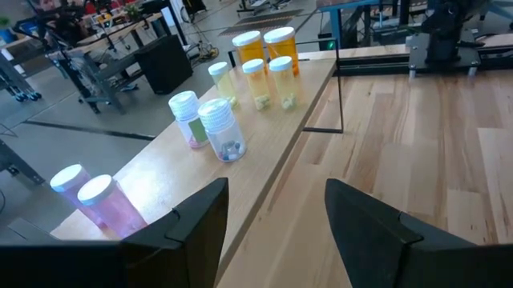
Which sits further from the lens, the pink bottle at (102, 196) or the white ribbed cap at (184, 102)?
white ribbed cap
How wide does the hand have to open to take the white ribbed cap at (184, 102), in inches?
1.2
